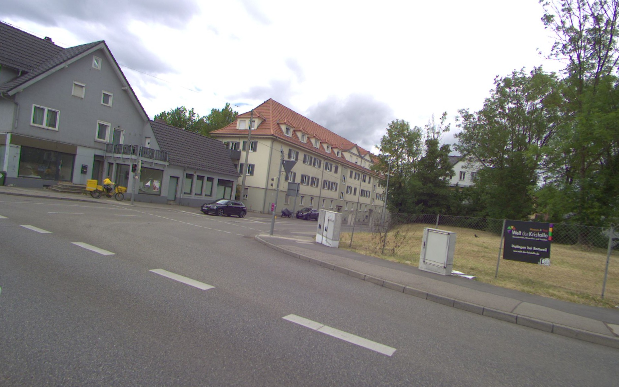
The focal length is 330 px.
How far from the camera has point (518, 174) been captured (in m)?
29.5

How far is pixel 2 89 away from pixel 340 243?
26.3 meters

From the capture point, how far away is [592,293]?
7.40 meters

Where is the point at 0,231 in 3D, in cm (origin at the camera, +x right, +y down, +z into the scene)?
(-745, 88, 799)

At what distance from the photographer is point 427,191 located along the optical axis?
37.0 m

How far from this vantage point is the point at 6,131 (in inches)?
930

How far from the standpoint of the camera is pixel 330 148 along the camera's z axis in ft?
182

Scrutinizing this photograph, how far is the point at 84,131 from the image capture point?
2707 centimetres

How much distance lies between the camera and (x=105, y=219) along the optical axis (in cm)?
1357

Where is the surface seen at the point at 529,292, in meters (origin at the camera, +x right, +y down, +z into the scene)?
(5.09, 2.21, 7.58)

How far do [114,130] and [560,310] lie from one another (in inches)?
1282

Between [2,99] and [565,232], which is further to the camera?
[565,232]

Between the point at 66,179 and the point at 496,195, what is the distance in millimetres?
36481

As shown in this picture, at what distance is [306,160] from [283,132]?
646cm

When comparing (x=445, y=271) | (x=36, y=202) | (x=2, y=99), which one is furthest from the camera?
(x=2, y=99)

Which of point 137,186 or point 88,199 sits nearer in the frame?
point 88,199

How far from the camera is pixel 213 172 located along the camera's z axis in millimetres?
33188

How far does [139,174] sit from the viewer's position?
26902 mm

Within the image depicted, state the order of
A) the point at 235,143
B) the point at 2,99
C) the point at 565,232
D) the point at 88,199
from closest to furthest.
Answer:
the point at 88,199 < the point at 2,99 < the point at 565,232 < the point at 235,143

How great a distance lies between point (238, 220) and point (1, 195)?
13.6 metres

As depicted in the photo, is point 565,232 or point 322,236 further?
point 565,232

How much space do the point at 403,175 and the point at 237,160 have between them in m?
21.0

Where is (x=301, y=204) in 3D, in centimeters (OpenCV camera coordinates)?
(-118, 163, 4876)
